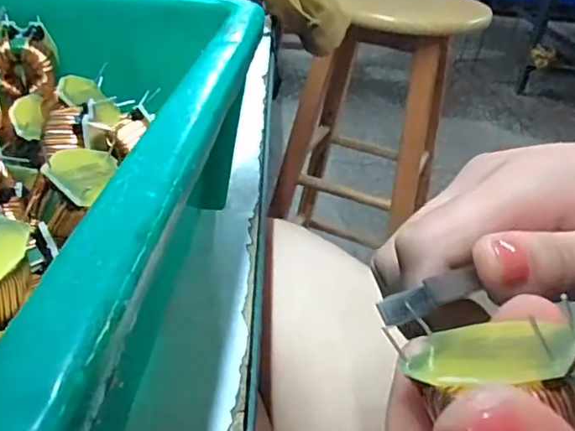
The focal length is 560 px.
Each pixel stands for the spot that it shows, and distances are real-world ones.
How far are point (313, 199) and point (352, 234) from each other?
0.412 ft

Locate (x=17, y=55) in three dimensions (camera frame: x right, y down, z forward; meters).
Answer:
(-0.110, -0.065, 0.218)

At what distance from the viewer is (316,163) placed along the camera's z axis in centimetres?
108.0

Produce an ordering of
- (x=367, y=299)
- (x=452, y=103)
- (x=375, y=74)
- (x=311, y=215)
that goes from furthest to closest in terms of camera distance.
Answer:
(x=375, y=74), (x=452, y=103), (x=311, y=215), (x=367, y=299)

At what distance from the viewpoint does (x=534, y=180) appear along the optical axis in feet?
0.56

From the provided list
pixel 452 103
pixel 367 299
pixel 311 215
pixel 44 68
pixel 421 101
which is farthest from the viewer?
pixel 452 103

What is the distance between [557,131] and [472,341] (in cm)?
271.1

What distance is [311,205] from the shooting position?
1239mm

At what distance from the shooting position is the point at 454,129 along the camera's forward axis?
232.3cm

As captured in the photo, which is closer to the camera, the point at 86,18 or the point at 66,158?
the point at 66,158

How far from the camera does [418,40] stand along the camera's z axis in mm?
805

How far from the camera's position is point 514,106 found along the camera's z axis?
2663mm

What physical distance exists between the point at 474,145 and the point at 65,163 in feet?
7.46

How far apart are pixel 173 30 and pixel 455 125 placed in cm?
224.7

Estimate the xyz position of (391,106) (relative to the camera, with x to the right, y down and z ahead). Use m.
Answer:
(0.474, -0.501, 2.595)

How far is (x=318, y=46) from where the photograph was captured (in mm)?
640

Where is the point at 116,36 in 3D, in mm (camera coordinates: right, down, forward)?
(-76, -80, 241)

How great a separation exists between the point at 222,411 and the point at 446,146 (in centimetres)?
219.1

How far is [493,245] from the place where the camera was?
14.8 cm

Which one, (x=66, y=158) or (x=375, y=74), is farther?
(x=375, y=74)

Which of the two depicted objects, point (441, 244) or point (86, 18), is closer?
point (441, 244)

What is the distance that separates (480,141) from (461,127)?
0.10 m

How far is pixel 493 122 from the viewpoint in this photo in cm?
236.8
